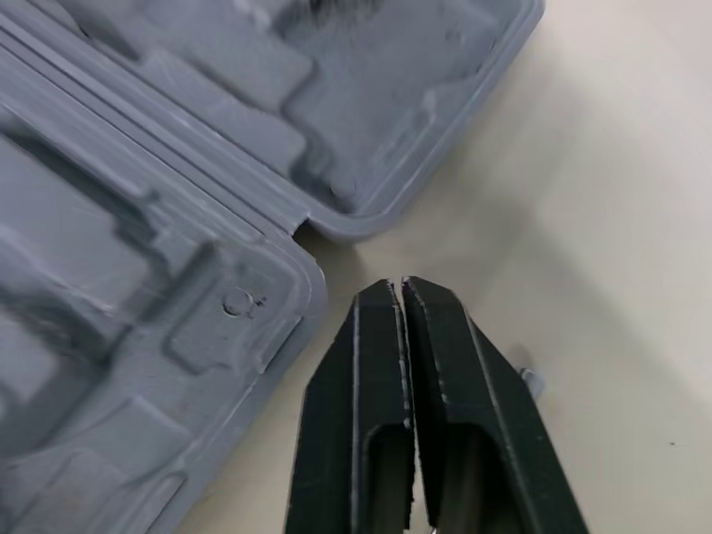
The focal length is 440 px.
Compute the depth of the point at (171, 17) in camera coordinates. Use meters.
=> 0.126 meters.
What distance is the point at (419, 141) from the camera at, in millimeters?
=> 124 millimeters.
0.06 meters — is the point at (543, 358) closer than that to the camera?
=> No.
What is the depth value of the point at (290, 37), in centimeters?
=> 13.2 centimeters.
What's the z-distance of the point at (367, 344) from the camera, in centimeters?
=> 6.9 centimeters.
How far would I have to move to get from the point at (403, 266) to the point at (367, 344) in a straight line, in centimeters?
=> 6.1 centimeters.
